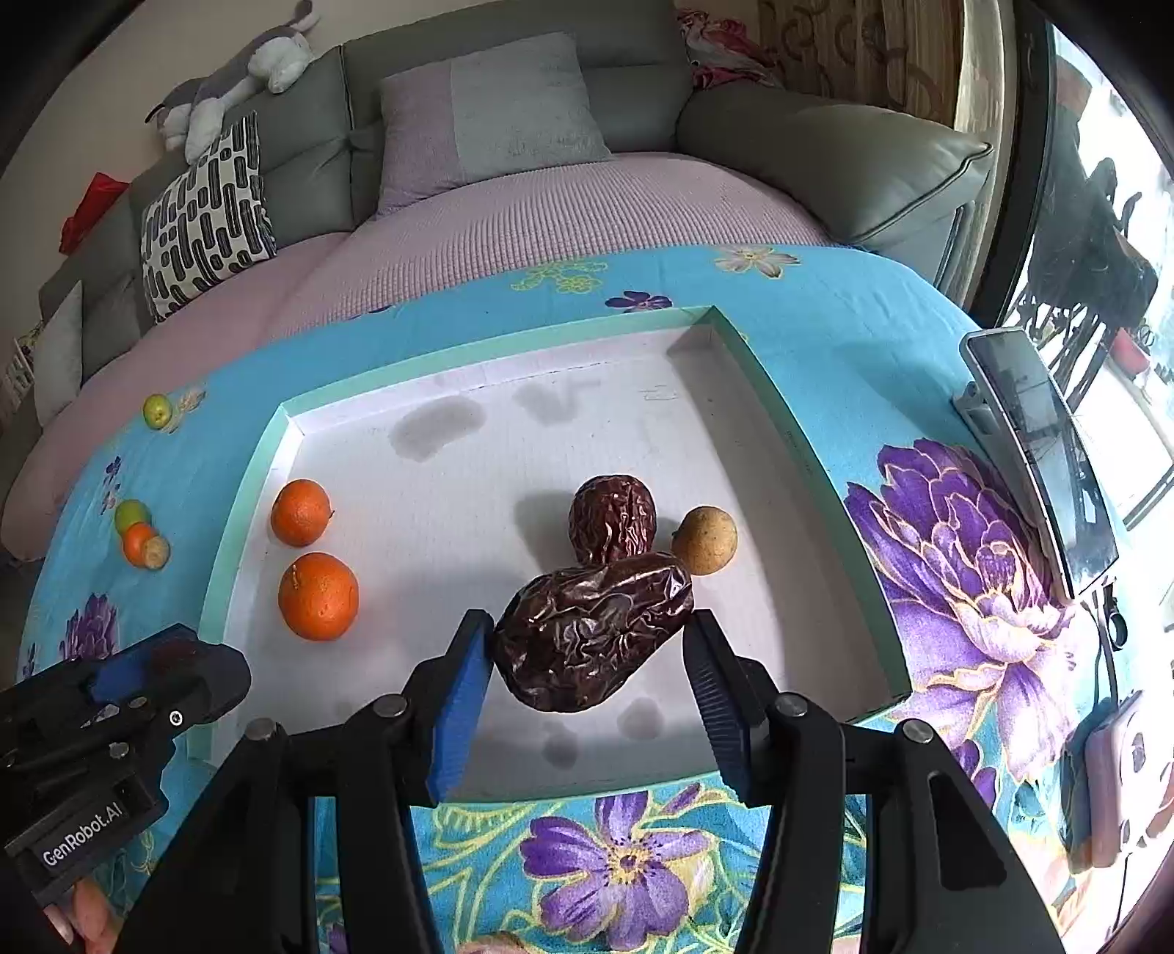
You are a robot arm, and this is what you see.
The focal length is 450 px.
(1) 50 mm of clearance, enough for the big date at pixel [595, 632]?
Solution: yep
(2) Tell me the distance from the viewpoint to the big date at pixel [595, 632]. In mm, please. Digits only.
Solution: 106
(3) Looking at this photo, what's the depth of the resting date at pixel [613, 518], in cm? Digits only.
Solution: 16.6
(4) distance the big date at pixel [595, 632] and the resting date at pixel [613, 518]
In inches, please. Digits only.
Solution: 2.6
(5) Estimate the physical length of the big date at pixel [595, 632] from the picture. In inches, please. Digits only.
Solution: 2.1
